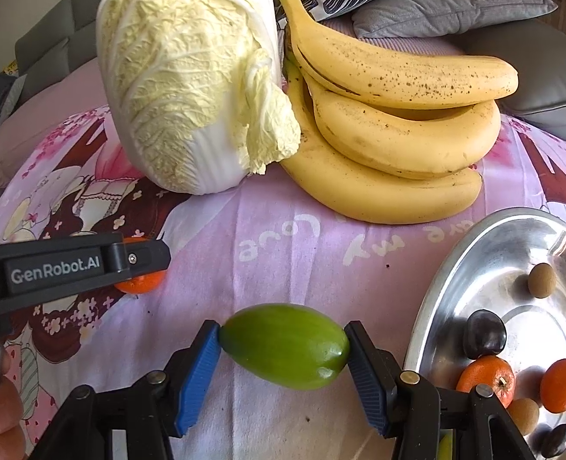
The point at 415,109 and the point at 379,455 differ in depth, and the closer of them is the point at 379,455.
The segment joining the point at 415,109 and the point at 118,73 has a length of 17.5 centimeters.
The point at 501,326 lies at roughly 10.8 centimeters from the camera.
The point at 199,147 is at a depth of 13.8 centimeters.
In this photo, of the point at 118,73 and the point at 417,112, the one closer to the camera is the point at 118,73.
